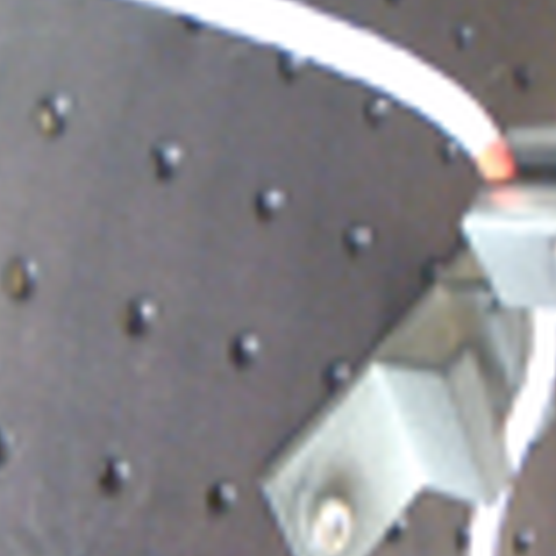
Query: Along the viewing direction, how far away is the surface at (338, 267)? (in mm) No need to be exact.
Result: 173 mm
Query: I want to know how far the small metal bracket at (395, 438) is from the camera. (in mm) No need to be exact.
Result: 179 mm
Query: Point to the black perforated tabletop.
Result: (110, 295)
